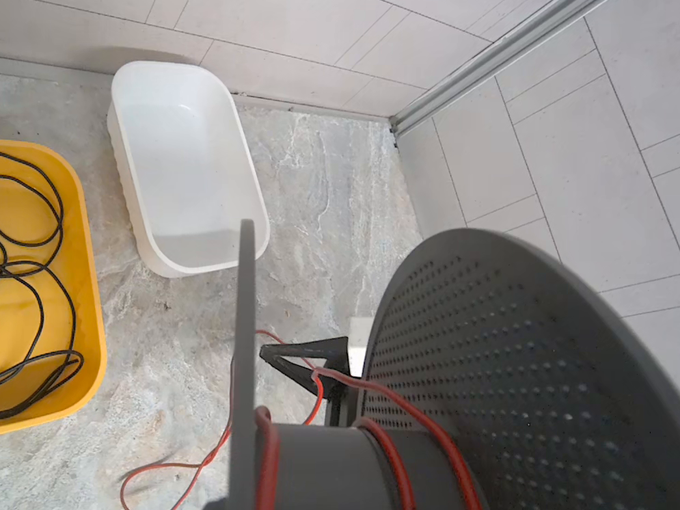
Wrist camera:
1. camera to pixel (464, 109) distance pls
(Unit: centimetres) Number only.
89.5
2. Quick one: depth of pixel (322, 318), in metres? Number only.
0.665
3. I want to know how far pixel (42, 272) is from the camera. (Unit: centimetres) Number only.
41.1
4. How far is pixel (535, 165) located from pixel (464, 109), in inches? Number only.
6.1
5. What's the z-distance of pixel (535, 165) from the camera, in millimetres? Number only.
828
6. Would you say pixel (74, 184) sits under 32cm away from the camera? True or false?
false
